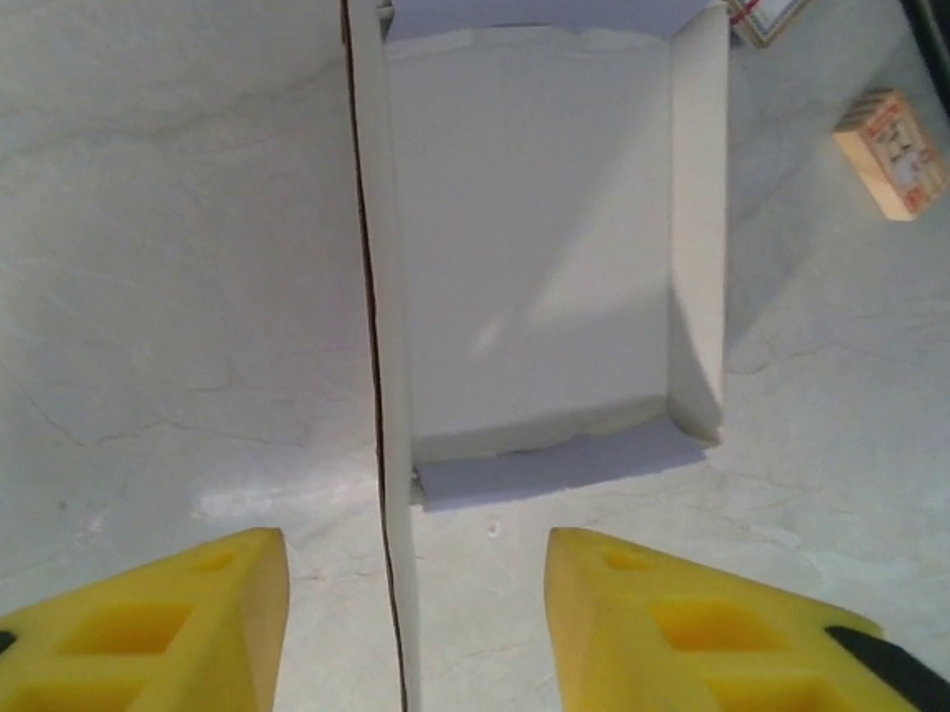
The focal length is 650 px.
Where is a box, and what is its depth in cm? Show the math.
Position in the image: (893, 154)
Edges: (858, 99), (928, 207)
Size in the image = √((928 - 858)² + (207 - 99)²) = 129 px
Actual size ≈ 6.4 cm
Distance = focal length · actual size / size in the image = 650 · 6.4 / 129 = 32.2 cm
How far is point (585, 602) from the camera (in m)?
0.073
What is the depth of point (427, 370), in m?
0.293
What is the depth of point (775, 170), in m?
0.309
